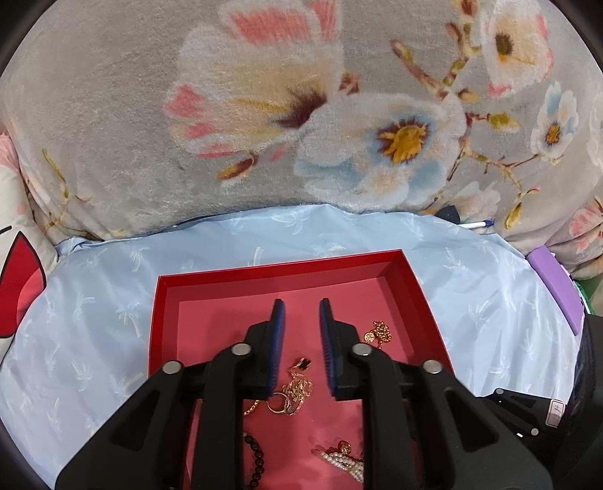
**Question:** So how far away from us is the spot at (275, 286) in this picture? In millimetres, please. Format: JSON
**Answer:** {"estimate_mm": 228}

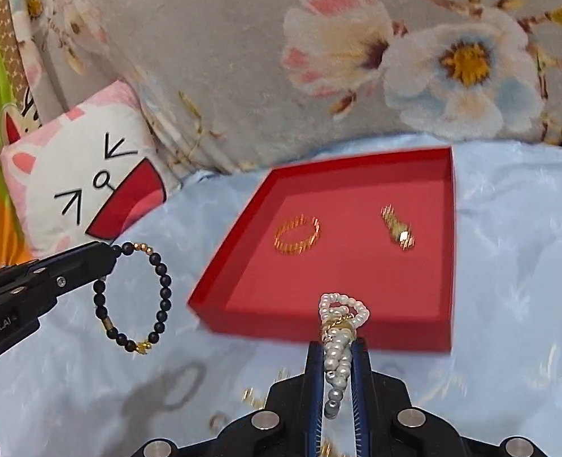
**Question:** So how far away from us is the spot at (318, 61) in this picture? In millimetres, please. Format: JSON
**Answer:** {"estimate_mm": 470}

